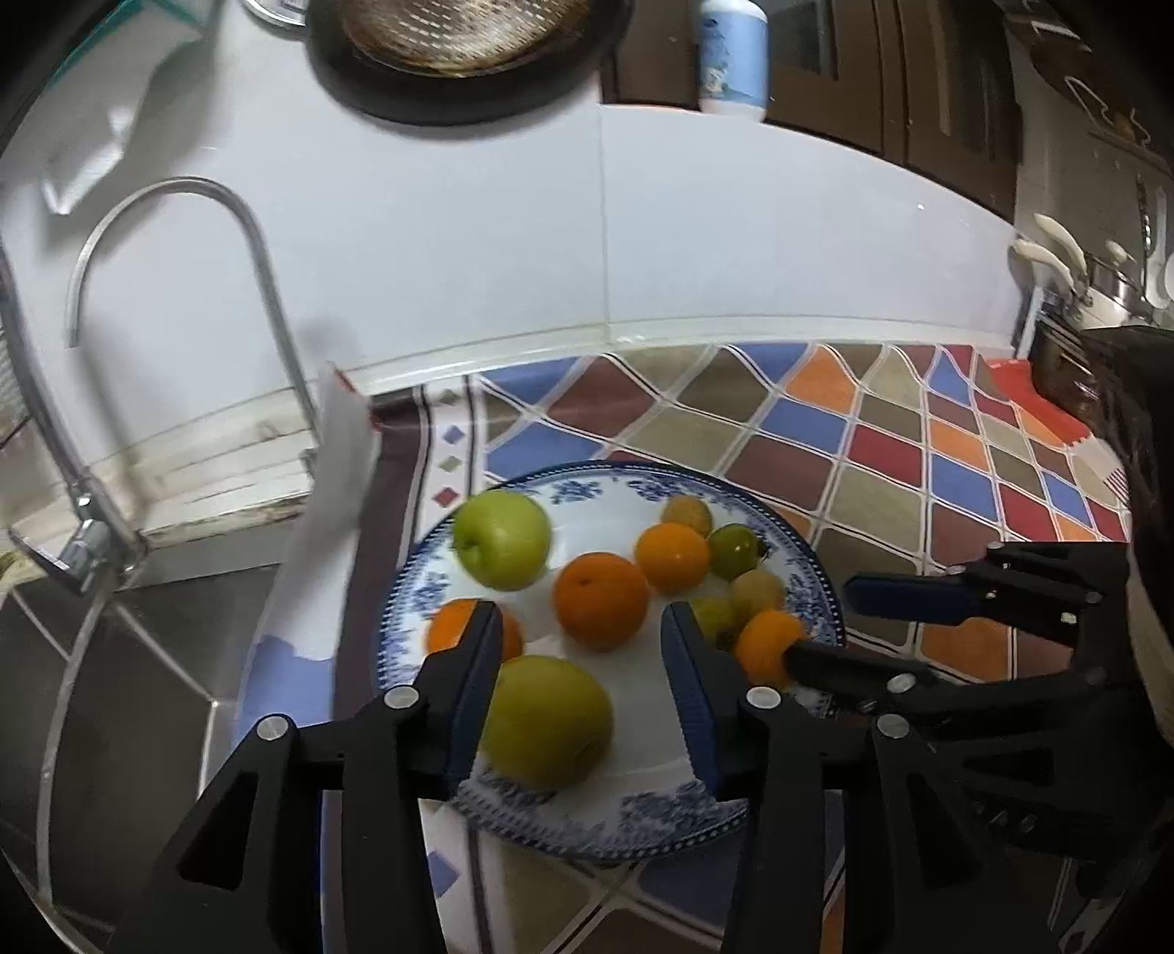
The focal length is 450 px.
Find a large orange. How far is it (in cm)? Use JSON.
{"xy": [601, 591], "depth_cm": 18.2}
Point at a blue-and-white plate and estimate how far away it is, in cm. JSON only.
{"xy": [642, 806], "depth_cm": 13.4}
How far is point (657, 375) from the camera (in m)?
0.36
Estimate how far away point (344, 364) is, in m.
0.32
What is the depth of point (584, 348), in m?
0.35
